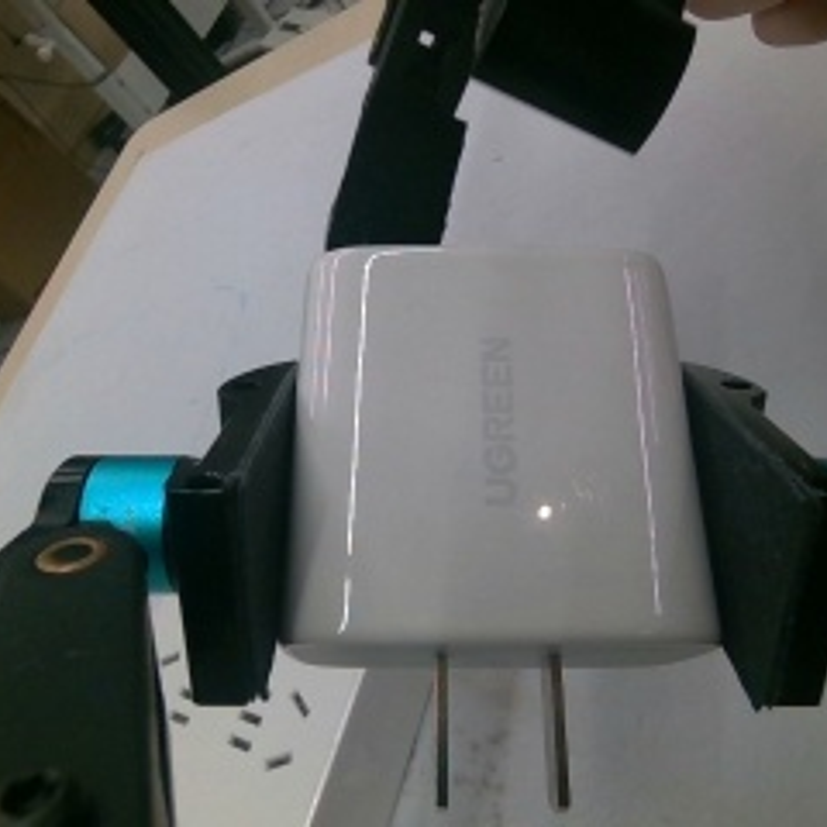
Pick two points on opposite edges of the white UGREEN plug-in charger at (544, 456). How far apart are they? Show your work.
Actual size ≈ 4.5 cm
Edges: (298, 456), (690, 456)
Apparent size = 690 − 298 = 392 px
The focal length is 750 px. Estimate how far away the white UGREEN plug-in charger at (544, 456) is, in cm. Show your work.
Distance = focal length × actual size ÷ apparent size = 750 × 4.5 ÷ 392 = 8.6 cm
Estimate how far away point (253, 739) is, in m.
0.186
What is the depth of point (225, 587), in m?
0.072
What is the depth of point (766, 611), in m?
0.075
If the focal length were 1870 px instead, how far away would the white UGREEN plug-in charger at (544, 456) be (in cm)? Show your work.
Distance = focal length × actual size ÷ apparent size = 1870 × 4.5 ÷ 392 = 21.5 cm
